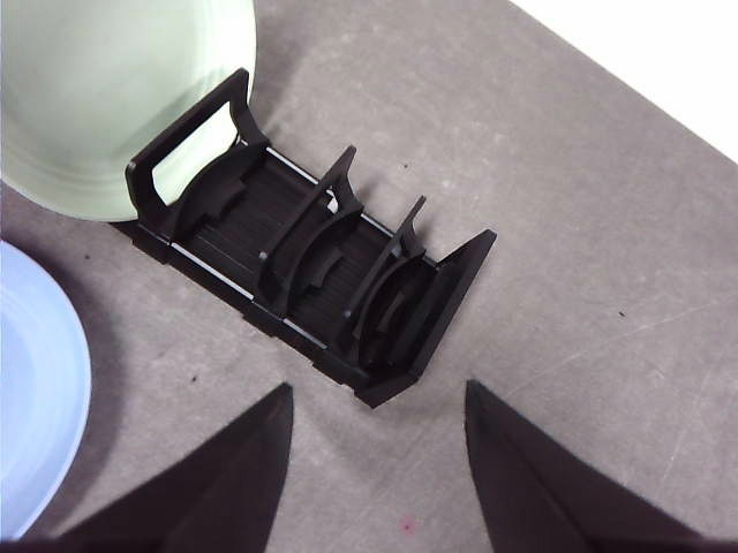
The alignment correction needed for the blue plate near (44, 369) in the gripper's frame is 18.0 cm left and 7.6 cm down.
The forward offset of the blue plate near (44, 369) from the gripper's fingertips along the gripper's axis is 13.9 cm.
